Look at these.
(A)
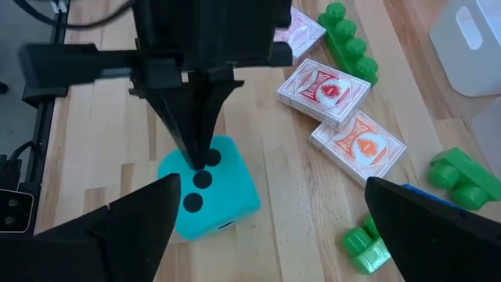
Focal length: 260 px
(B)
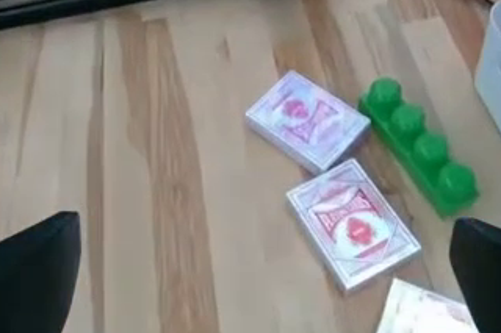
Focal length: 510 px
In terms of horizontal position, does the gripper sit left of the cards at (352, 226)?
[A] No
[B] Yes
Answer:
[B] Yes
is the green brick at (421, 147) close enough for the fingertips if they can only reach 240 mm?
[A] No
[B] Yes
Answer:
[A] No
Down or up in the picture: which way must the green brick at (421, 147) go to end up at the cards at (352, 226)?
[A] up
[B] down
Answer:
[B] down
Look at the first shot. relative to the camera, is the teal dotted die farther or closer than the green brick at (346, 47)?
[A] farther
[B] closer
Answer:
[B] closer
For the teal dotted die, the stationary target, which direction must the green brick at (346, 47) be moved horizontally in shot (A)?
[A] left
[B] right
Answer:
[A] left
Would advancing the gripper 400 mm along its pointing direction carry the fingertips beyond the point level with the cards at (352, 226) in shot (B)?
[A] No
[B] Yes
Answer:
[B] Yes
